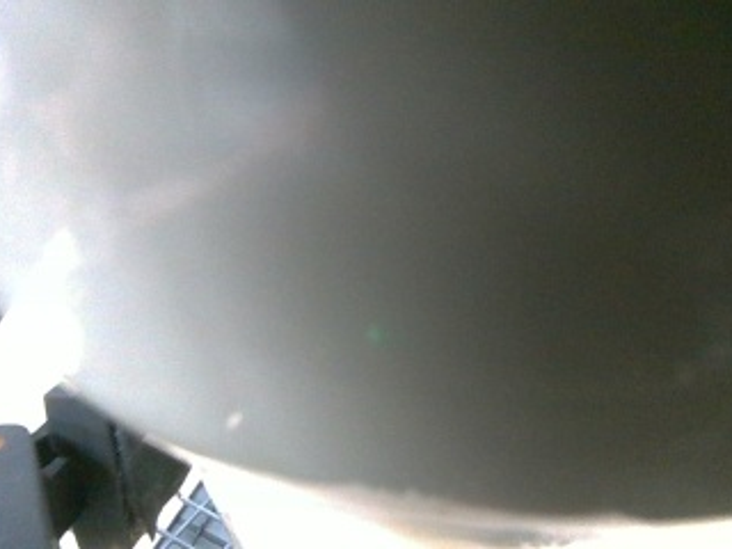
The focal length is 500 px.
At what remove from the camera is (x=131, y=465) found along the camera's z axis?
7.9 centimetres

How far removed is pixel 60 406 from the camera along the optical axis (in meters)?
0.076

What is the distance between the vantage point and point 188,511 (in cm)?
28.4

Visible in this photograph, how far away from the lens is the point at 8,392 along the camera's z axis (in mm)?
419
